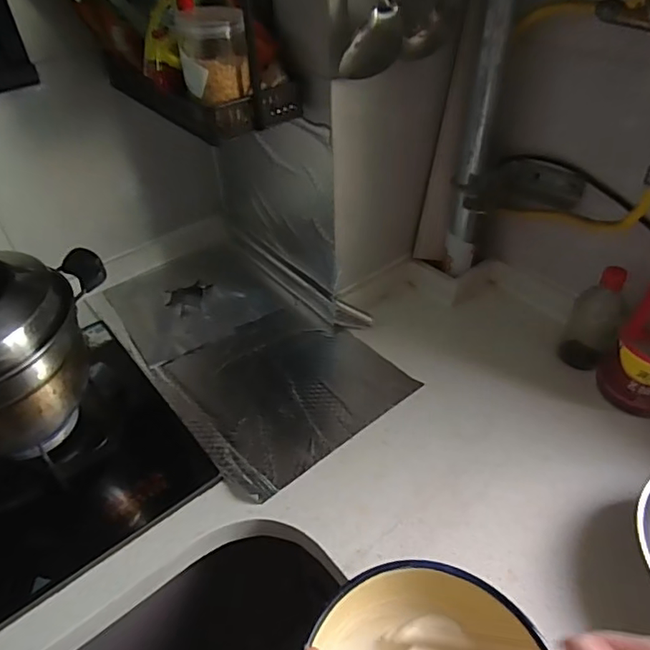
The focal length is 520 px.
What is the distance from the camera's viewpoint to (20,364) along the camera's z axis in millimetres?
597

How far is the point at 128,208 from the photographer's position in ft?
3.671

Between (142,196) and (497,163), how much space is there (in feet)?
2.403

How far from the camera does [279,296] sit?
1038 millimetres

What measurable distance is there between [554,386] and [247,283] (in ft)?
1.987

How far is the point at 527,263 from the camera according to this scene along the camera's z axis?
1018 millimetres

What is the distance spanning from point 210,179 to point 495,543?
90.3cm

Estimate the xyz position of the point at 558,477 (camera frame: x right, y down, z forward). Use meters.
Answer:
(0.325, 0.212, 0.725)

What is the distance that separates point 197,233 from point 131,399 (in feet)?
1.591

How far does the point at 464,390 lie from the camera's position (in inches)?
33.36

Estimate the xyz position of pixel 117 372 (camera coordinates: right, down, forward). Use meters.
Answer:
(-0.335, 0.077, 0.827)

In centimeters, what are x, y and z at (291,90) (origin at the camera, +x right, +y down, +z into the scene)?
(-4.7, -32.8, 72.7)

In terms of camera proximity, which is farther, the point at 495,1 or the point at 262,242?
the point at 262,242

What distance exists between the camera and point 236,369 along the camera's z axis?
90.8 centimetres

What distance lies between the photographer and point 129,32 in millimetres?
769

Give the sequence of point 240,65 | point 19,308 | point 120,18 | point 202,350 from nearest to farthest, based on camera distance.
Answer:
point 19,308 < point 240,65 < point 120,18 < point 202,350

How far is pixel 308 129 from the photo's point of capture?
2.565 feet

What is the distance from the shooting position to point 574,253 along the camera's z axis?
96.3 cm

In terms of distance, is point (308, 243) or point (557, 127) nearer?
point (557, 127)

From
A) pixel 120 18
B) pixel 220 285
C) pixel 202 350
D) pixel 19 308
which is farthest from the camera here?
pixel 220 285

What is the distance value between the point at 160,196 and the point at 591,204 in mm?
851

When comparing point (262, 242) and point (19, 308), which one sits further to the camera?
point (262, 242)

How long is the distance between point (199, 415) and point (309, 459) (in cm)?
20.1
